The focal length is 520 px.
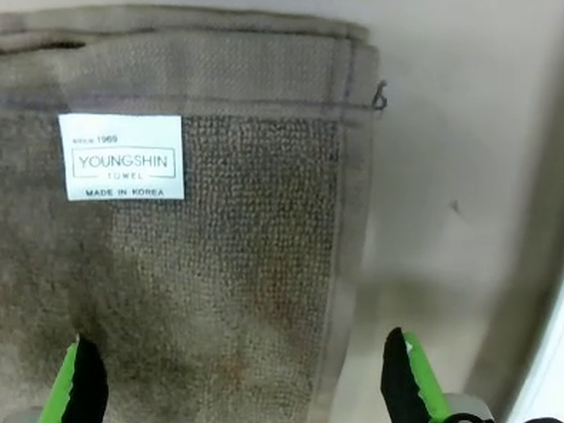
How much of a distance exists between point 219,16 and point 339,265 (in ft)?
0.234

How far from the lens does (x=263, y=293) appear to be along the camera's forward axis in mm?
141

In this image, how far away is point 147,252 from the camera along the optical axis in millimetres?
135

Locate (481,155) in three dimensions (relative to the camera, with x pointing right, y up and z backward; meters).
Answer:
(0.054, 0.015, -0.132)

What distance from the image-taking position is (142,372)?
153mm

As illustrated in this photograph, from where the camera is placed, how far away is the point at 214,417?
6.25 inches

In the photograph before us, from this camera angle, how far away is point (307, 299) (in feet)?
0.467

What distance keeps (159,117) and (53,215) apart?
42 millimetres

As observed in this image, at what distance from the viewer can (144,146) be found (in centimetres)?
12.3

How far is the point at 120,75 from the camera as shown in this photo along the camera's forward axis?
11.5cm

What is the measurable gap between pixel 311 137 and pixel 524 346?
101mm

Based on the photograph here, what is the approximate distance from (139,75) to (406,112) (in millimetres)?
67

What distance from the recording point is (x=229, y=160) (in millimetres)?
126

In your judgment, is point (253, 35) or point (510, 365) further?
point (510, 365)

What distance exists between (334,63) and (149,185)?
0.179 ft

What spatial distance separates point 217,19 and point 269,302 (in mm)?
76

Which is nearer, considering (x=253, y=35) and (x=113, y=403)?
(x=253, y=35)

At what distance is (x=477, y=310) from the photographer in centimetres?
15.1

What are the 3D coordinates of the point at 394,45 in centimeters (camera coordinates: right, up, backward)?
(2.9, 4.1, -12.4)

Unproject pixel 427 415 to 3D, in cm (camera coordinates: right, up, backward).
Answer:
(3.1, -4.2, -10.1)
